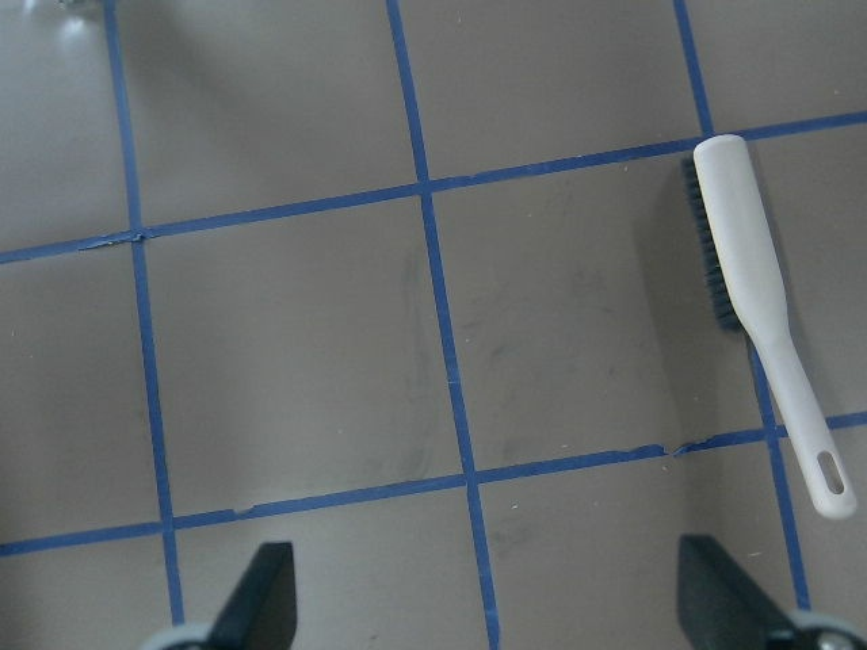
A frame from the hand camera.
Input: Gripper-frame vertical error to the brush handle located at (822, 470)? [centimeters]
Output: 6.2 down
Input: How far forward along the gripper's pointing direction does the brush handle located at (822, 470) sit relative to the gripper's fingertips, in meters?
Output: 0.251
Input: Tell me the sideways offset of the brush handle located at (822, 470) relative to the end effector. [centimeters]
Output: 24.5 right
